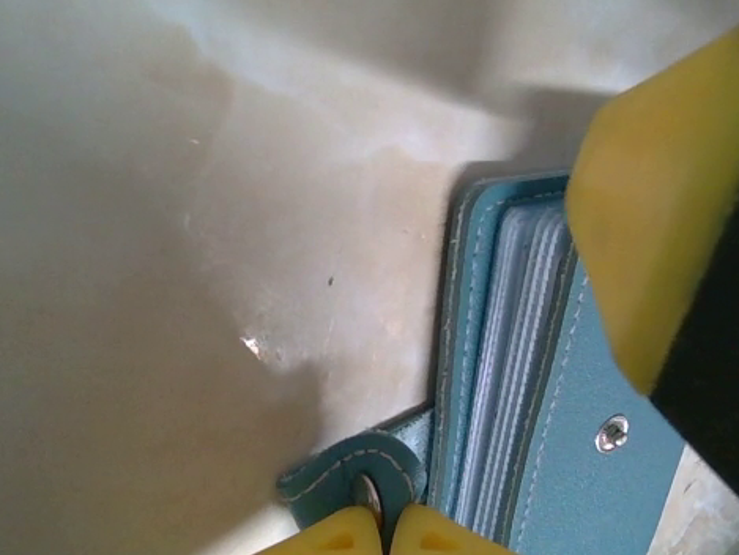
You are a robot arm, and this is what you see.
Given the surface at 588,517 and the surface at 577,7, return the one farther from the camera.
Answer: The surface at 588,517
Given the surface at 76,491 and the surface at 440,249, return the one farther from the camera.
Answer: The surface at 440,249
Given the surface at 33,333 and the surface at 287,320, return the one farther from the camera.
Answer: The surface at 287,320
